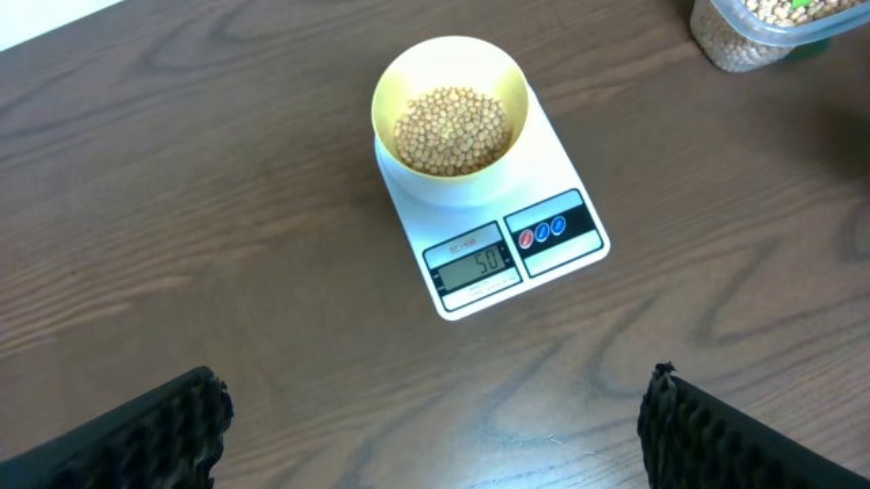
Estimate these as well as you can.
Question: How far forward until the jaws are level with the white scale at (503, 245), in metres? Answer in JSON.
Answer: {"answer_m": 0.255}

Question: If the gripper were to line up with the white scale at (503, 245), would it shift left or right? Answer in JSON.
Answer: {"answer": "right"}

